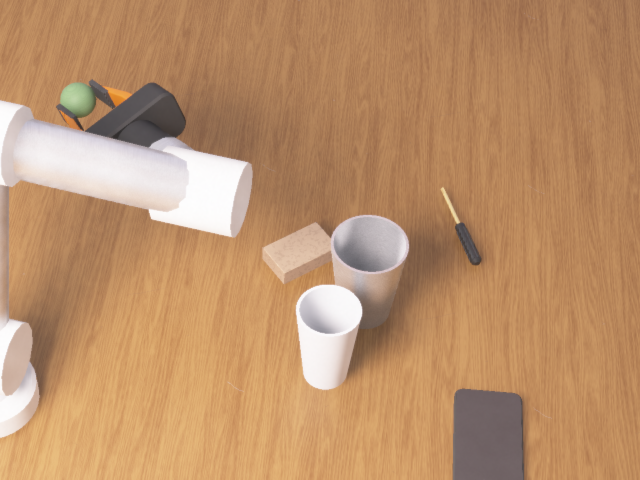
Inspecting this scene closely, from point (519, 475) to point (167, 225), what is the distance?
1.709 ft

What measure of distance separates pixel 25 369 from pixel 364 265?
0.397 meters

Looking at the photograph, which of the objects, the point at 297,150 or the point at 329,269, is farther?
the point at 297,150

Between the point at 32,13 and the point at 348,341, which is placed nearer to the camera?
the point at 348,341

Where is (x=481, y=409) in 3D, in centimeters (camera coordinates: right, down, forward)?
(17.4, 18.3, 149.4)

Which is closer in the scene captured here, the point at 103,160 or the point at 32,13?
the point at 103,160

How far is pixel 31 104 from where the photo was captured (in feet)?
5.885

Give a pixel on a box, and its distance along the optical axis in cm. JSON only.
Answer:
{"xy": [298, 253], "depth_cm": 161.4}

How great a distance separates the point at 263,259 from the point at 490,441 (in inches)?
13.88

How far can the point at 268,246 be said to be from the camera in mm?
1620

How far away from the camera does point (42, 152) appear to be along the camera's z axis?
1292 millimetres

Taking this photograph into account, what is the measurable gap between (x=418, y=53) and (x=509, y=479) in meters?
0.676

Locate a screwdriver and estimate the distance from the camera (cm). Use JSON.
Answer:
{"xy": [464, 235], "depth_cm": 165.3}

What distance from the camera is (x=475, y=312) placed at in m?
1.593

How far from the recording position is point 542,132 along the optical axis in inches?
70.58

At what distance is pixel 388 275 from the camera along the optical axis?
4.885 ft

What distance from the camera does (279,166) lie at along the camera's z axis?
1.736 m

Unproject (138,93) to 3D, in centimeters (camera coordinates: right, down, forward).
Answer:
(-19.3, -15.6, 147.7)

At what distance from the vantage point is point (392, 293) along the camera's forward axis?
60.40 inches
